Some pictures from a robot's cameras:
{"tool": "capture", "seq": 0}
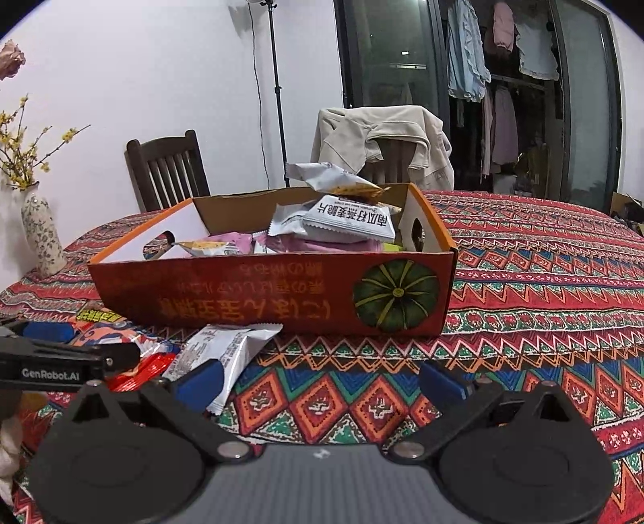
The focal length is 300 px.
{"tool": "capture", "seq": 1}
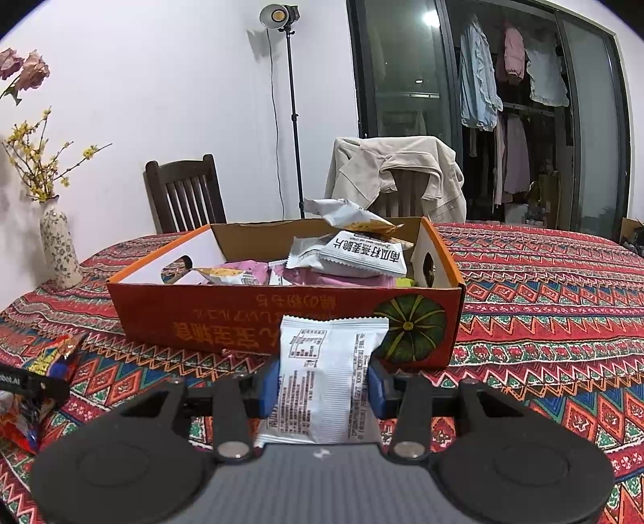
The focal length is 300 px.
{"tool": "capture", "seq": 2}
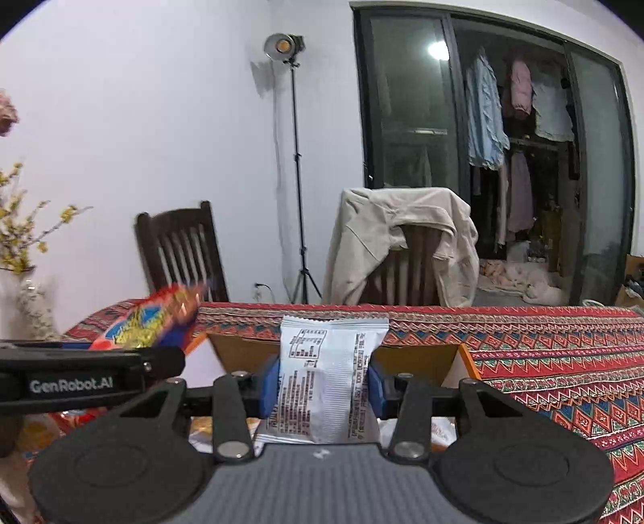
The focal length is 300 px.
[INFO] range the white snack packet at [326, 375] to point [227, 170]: 133.3 cm.
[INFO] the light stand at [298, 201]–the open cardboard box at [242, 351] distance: 148.4 cm.
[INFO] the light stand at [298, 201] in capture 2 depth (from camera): 172.7 cm.
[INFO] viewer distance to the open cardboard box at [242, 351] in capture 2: 37.5 cm.
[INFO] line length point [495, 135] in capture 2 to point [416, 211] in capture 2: 167.2 cm.
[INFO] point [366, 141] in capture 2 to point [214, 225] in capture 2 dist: 111.5 cm.
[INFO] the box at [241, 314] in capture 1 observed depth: 22.5 cm.
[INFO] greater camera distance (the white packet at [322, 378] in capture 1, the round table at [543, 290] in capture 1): The round table.
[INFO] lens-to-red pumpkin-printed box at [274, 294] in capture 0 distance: 21.1 cm.
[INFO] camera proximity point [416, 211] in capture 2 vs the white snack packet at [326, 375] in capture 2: The white snack packet at [326, 375] in capture 2.
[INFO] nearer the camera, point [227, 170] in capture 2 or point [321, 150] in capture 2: Point [227, 170] in capture 2.
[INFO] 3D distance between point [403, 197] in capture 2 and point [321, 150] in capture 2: 84.6 cm.
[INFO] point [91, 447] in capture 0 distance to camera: 4.3 cm.
